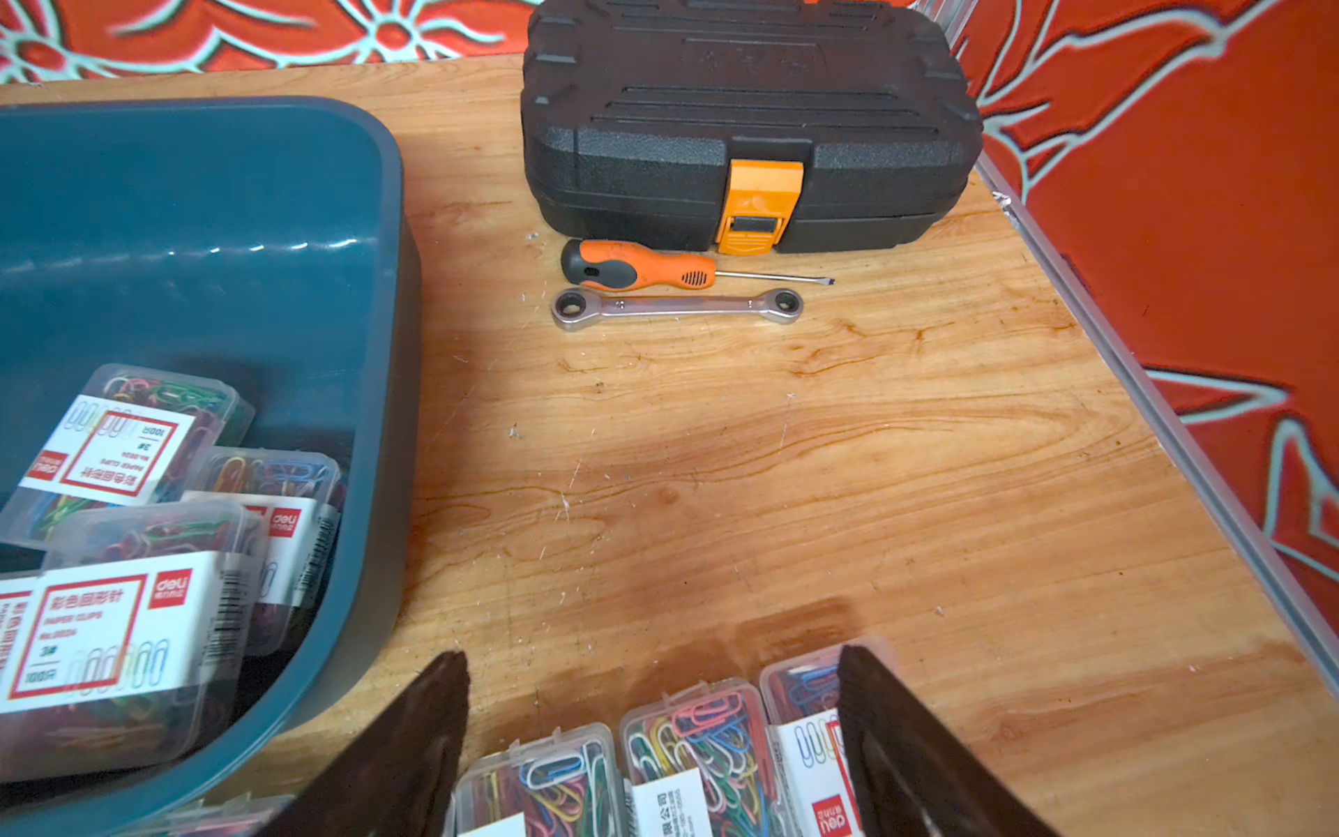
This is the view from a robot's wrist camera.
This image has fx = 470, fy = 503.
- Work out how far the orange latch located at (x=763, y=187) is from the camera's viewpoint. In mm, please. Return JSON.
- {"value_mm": 234}
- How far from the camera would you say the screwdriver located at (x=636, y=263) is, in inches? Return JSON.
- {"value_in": 9.8}
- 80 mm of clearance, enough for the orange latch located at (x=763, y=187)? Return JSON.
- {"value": true}
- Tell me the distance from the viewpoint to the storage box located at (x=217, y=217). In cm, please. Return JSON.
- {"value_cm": 23.6}
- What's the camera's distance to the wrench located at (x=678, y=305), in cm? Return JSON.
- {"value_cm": 26.1}
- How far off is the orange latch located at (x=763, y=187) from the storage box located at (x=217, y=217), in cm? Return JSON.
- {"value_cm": 27.6}
